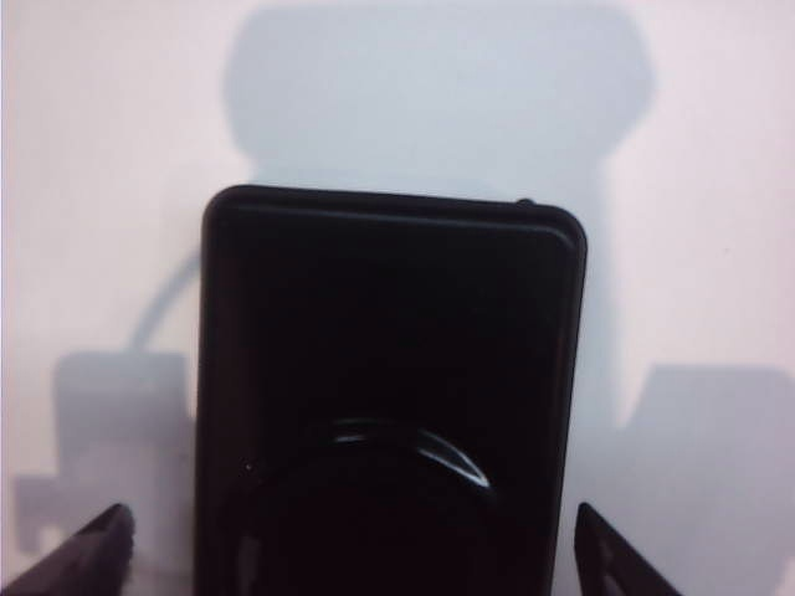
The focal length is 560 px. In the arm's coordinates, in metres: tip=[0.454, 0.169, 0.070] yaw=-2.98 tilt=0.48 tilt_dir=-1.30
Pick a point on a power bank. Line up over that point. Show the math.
Power bank: at (391, 397)
Going straight down, the gripper lands at: (351, 515)
Error right in the image ~ 0.006 m
Error up in the image ~ 0.019 m
Image right, in the arm's axes = (cos(yaw), sin(yaw)) = (cos(-2.98), sin(-2.98)) = (-0.987, -0.161)
Image up, in the arm's axes = (-sin(yaw), cos(yaw)) = (0.161, -0.987)
Move = error right * image right + error up * image up = 0.006 * (-0.987, -0.161) + 0.019 * (0.161, -0.987) = (-0.003, -0.020) m
New position = tip + move = (0.454, 0.169) + (-0.003, -0.020) = (0.451, 0.149) m
Length of the move = sqrt((-0.003)**2 + (-0.020)**2) = 0.02022 m
Lined up before the move (within 0.02 m)? 0.02022 >= 0.02, so no
